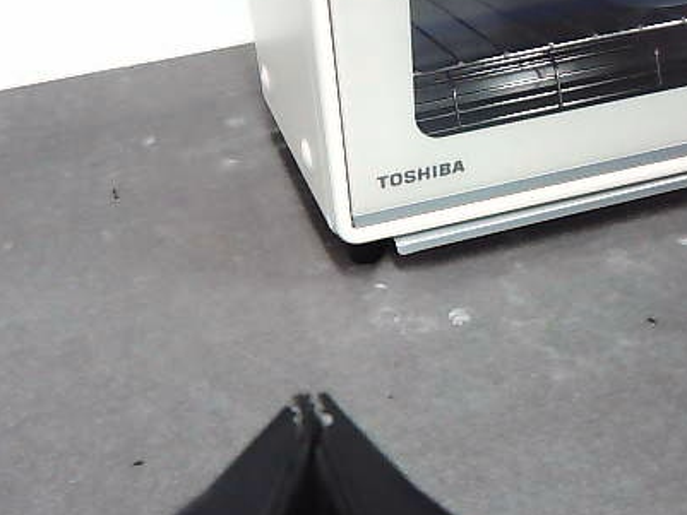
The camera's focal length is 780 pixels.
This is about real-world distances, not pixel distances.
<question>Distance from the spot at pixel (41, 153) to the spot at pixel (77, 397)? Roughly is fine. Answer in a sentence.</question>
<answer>The Euclidean distance from the spot at pixel (77, 397) to the spot at pixel (41, 153) measures 11 in.</answer>
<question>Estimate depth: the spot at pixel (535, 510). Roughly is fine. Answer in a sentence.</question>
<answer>The distance between the lens and the spot at pixel (535, 510) is 10 in.</answer>
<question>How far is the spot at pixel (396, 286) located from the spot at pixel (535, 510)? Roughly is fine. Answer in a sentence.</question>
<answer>The distance separating the spot at pixel (396, 286) and the spot at pixel (535, 510) is roughly 6 in.</answer>
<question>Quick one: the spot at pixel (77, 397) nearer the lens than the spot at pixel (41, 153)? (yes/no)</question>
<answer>yes</answer>
